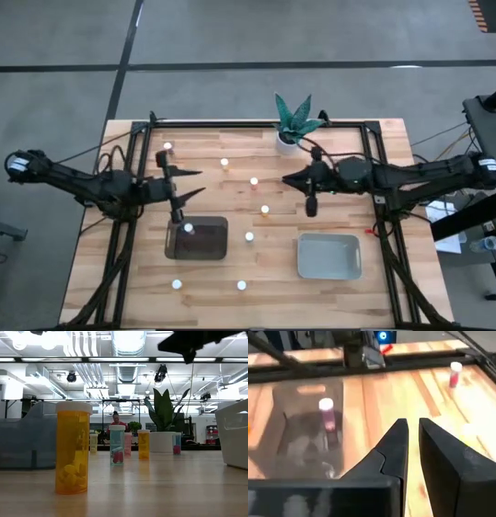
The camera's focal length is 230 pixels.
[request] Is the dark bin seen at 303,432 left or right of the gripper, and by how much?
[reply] left by 7.8 in
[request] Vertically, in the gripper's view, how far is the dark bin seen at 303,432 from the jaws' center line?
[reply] down by 7.4 in
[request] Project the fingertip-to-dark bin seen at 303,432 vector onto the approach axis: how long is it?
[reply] 12.4 in
